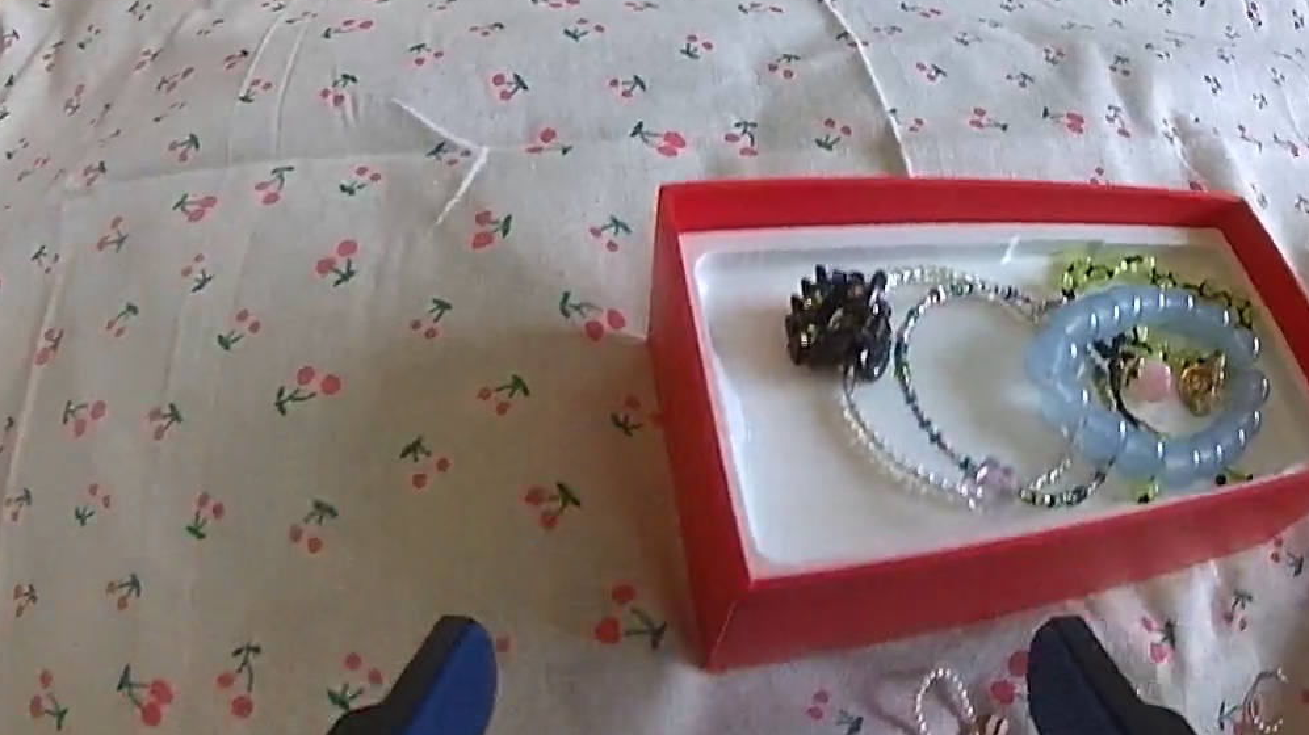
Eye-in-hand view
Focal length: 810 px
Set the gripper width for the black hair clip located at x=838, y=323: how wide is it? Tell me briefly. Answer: Something like 1in.
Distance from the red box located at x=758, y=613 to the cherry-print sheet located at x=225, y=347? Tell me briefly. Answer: Close to 6in.
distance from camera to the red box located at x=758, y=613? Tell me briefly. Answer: 5in, roughly.
